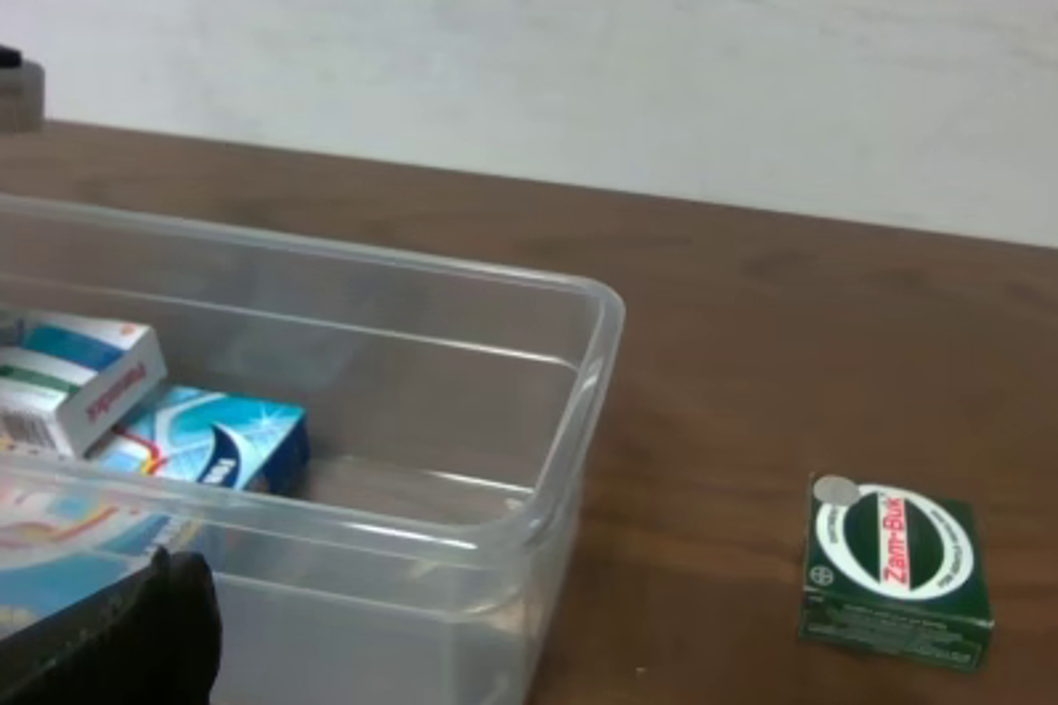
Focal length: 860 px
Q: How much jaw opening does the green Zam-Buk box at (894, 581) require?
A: Maybe 0.060 meters.
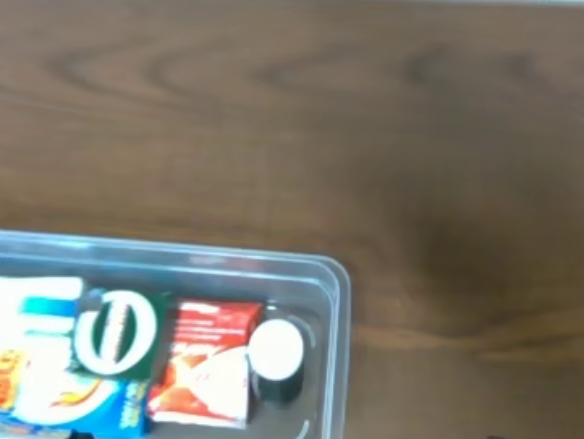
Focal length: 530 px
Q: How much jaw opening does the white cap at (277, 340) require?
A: Maybe 0.030 meters.
